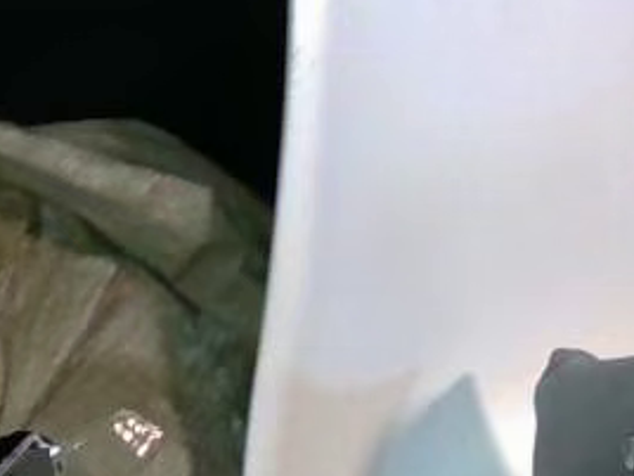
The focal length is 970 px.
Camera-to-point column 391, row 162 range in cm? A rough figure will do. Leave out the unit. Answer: 45
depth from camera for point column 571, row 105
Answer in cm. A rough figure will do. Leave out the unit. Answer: 52
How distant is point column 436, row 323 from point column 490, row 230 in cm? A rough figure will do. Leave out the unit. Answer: 6
